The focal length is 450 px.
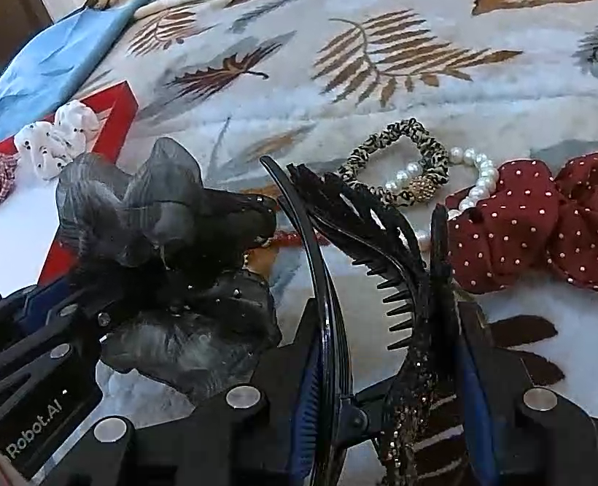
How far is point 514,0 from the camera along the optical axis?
1.038 feet

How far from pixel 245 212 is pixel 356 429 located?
8.7cm

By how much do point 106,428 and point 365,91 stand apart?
282 millimetres

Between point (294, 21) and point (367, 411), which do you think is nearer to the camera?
point (367, 411)

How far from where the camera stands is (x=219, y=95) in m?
0.363

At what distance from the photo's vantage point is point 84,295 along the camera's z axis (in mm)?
151

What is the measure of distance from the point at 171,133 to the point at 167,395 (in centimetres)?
22.4

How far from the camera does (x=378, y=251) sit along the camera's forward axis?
0.401ft

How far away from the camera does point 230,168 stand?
29.4 cm

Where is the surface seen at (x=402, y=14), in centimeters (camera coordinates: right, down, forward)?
(8.8, -20.8, 36.3)

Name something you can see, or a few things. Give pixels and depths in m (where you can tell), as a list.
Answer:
- black toothed hair clip (365, 247): 0.126 m
- red dotted scrunchie (548, 225): 0.144 m
- pearl bracelet (483, 166)
- leopard-print hair tie (394, 149)

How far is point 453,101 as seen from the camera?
0.850ft

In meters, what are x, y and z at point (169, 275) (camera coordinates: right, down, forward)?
(-0.048, 0.012, 0.161)

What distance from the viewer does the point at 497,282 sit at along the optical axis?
15.3cm

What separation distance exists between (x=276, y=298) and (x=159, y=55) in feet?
1.353

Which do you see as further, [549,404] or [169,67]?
[169,67]

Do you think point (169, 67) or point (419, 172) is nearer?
point (419, 172)

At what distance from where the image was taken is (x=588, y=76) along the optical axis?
230 millimetres
